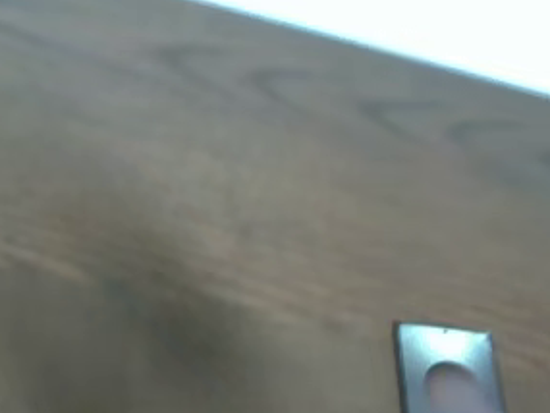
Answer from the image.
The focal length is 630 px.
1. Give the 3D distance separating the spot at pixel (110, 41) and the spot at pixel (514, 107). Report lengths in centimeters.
42.1 centimeters
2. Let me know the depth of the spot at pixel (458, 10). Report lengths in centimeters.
64.6 centimeters
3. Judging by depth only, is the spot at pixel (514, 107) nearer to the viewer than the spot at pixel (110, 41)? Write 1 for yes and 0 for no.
0
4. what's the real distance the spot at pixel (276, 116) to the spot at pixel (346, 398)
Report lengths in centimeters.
26.3 centimeters
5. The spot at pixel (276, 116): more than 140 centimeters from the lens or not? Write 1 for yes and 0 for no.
0
